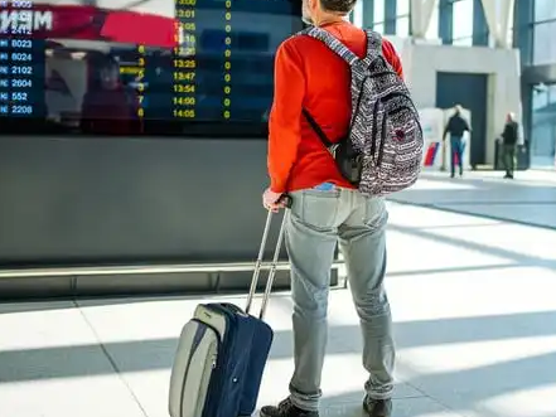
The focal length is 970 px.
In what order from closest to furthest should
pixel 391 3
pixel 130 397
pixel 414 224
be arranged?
pixel 130 397 → pixel 414 224 → pixel 391 3

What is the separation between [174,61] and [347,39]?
3180 mm

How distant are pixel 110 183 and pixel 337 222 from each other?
10.9 ft

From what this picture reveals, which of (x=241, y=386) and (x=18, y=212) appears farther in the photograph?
(x=18, y=212)

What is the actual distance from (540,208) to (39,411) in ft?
38.2

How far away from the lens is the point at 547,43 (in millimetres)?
29021

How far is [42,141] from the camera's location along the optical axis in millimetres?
6581

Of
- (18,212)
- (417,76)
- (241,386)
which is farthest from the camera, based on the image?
(417,76)

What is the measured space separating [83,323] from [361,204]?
2674 millimetres

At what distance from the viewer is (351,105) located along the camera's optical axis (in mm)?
3692

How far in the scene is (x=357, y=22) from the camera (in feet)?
145

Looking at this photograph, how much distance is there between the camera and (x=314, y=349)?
373 centimetres

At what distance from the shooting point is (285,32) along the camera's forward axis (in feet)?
22.6

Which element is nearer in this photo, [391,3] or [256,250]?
[256,250]

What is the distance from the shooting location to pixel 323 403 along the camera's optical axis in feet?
13.8

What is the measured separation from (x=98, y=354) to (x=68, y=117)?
2147 mm

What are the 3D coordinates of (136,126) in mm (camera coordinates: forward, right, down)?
(6762, -972, -566)

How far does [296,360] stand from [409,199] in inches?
505

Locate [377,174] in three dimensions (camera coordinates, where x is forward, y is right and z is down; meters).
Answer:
(3.61, 0.37, -0.13)

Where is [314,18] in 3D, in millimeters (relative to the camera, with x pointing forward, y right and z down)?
(3808, 144, -748)

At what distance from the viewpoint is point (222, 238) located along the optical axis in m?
7.01

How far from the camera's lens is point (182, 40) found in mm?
6733

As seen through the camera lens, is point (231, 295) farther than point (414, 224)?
No
